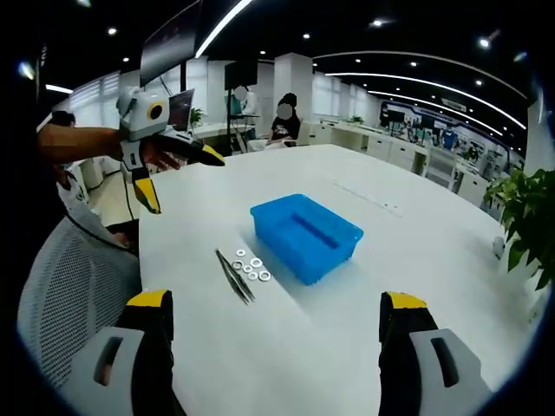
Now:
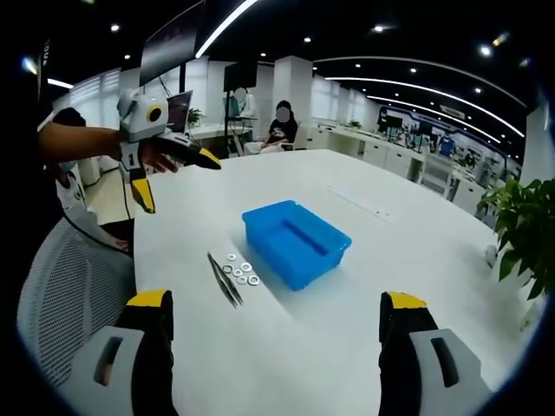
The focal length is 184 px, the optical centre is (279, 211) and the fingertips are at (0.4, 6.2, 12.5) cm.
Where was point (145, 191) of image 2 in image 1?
[149, 191]
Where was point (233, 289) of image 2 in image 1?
[243, 286]
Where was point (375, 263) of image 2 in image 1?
[386, 256]
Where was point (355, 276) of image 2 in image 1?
[367, 268]
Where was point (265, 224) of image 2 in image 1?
[275, 219]
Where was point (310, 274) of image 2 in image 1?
[322, 268]
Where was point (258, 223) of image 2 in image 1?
[268, 217]
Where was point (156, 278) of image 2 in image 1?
[161, 278]
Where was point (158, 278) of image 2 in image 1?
[163, 278]
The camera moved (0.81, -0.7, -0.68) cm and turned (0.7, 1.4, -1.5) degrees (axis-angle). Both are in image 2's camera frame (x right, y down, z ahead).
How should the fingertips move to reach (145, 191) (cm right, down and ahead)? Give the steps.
In image 1: (149, 191)
Lens distortion: too large to triangulate
Depth: about 20.3 cm
Right of the camera: about -18.5 cm
Down from the camera: about -2.8 cm
Offset = (right, down, depth) - fingertips = (-18.5, -2.8, 20.3) - (0.4, 6.2, 12.5) = (-18.9, -9.0, 7.8) cm
Between the fingers? no
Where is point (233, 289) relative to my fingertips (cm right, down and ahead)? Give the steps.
In image 1: (243, 286)
Lens distortion: small
Corrected for the turn = (243, 286) rotated by (-0.7, -1.4, 1.5) degrees = (236, 288)
Parallax in x = 236 - 233 = 3 px, too small to triangulate
Depth: about 24.7 cm
Right of the camera: about -6.8 cm
Down from the camera: about 11.5 cm
Offset = (right, down, depth) - fingertips = (-6.8, 11.5, 24.7) - (0.4, 6.2, 12.5) = (-7.2, 5.3, 12.2) cm
Between the fingers? no
